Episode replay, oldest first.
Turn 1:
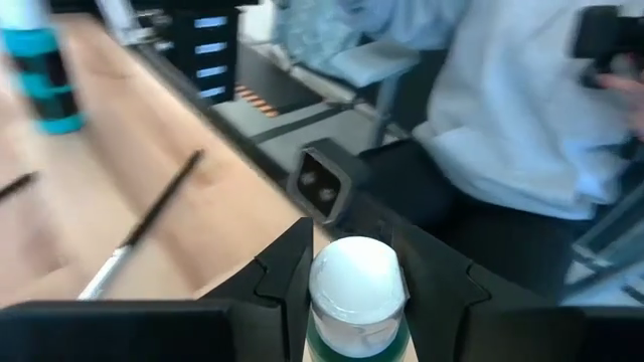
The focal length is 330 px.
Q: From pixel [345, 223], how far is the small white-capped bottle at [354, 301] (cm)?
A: ~14.4 centimeters
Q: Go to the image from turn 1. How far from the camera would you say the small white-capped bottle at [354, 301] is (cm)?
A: ~8.1 centimeters
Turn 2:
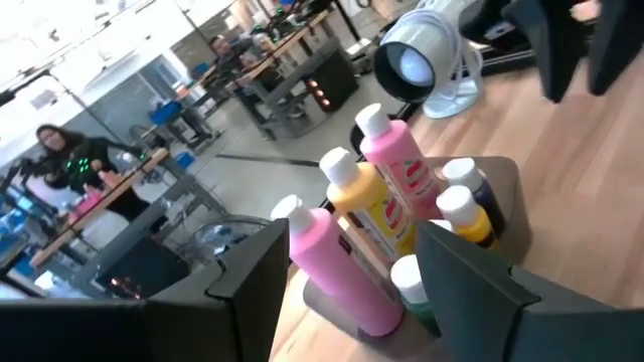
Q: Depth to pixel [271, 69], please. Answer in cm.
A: ~346.7 centimeters
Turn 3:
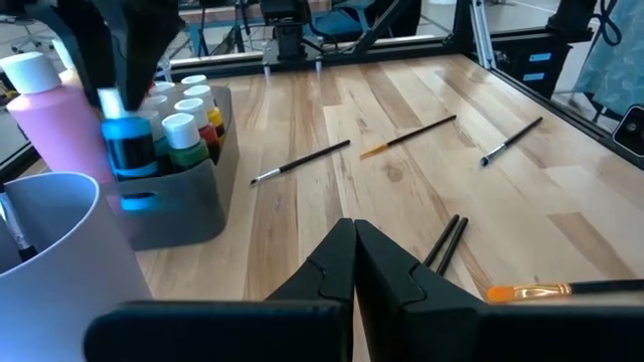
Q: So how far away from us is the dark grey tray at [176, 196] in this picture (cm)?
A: ~26.3 centimeters
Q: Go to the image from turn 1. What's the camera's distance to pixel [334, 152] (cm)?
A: ~22.0 centimeters
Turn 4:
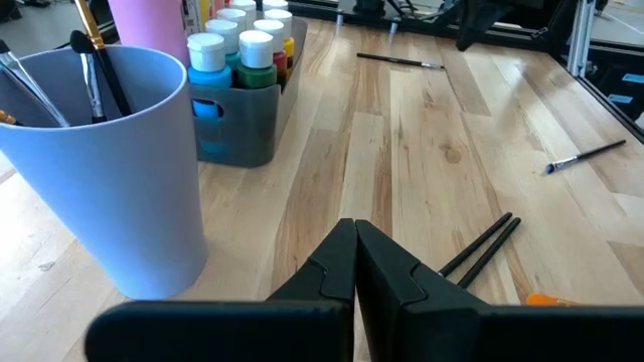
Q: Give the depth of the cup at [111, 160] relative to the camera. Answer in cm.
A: ~12.1 centimeters
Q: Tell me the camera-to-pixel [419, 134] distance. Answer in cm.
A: ~37.1 centimeters
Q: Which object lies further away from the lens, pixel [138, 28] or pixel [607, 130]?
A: pixel [607, 130]
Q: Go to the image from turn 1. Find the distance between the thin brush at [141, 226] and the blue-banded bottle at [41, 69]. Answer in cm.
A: ~13.2 centimeters
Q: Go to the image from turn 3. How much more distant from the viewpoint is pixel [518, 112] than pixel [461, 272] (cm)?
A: ~20.7 centimeters
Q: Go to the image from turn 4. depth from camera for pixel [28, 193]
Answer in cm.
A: ~25.2 centimeters
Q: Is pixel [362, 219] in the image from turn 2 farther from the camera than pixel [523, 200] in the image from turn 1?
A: no
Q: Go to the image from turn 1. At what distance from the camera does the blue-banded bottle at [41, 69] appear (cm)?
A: ~22.1 centimeters
